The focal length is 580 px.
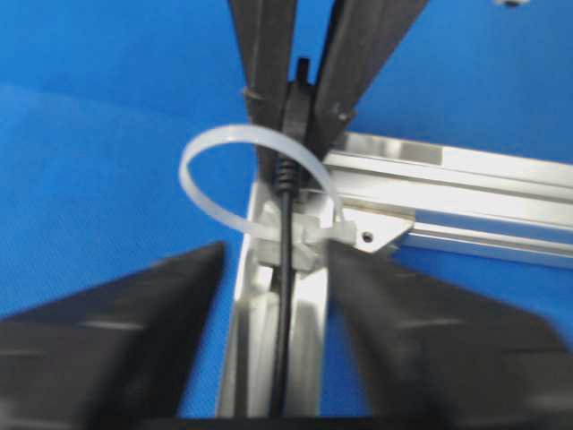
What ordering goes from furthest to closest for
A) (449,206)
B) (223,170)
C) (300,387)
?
(223,170) → (449,206) → (300,387)

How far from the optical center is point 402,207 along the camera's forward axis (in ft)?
0.632

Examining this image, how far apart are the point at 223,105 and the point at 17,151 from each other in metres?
0.083

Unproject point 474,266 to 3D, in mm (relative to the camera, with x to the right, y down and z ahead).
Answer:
(70, 16, 212)

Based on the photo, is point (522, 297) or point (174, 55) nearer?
point (522, 297)

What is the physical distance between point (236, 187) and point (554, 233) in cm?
11.3

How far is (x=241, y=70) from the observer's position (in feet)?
0.823

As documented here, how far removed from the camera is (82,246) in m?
0.208

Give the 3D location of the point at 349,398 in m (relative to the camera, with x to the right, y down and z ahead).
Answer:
(0.022, 0.056, 0.188)

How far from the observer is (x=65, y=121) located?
0.768 ft

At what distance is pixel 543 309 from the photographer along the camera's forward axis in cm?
20.6

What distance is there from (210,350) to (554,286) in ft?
0.409

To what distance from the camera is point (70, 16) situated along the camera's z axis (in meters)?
0.262

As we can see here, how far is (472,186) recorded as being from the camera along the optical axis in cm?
19.6

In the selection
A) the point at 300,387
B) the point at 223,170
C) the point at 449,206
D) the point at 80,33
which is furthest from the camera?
the point at 80,33

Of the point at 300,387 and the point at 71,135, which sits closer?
the point at 300,387

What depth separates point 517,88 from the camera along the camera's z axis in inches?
9.96

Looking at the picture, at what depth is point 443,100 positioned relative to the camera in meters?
0.248

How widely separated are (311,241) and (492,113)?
11.6 centimetres

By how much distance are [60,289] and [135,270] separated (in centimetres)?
2.6

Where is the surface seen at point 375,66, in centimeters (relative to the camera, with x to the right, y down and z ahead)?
(2.2, -3.7, 13.7)

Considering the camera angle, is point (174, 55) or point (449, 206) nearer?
point (449, 206)

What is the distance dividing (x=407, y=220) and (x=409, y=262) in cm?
2.3
